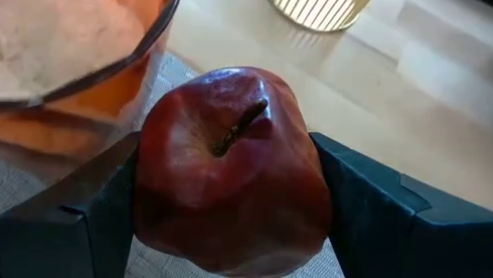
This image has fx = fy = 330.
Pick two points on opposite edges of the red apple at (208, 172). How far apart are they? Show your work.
True size ≈ 4.9 cm
Endpoints: (136, 172), (322, 172)
Size in pixels = 322 - 136 = 186 px
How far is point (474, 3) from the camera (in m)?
0.289
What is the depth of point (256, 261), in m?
0.086
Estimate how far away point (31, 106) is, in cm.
6.4
